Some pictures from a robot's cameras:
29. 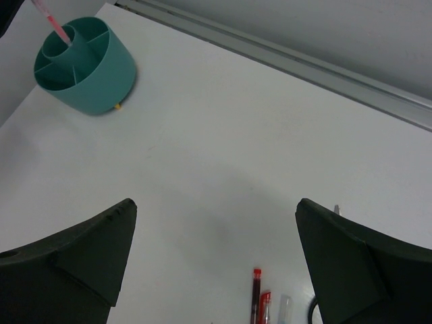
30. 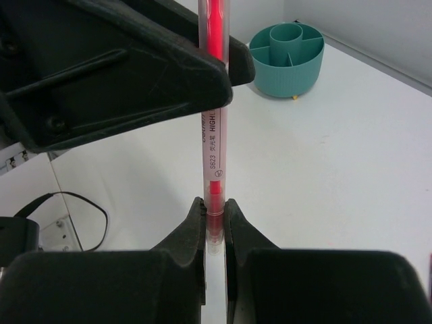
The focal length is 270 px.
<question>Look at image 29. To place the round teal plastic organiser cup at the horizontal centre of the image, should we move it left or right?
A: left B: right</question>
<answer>B</answer>
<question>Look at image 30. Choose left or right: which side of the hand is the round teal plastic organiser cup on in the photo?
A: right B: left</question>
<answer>A</answer>
